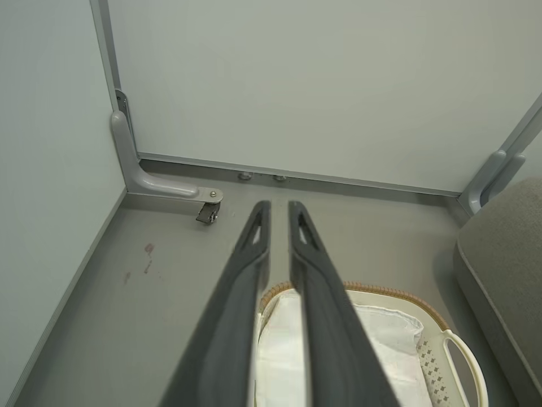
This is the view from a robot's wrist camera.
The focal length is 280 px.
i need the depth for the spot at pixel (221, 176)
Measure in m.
0.807 m.

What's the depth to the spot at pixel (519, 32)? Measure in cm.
52.0 cm.

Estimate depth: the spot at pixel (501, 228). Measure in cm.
49.5 cm.

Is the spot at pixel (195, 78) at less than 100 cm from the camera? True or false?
True.

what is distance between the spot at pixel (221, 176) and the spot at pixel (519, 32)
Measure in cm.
76.5 cm.

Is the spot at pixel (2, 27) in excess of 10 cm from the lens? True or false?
True.

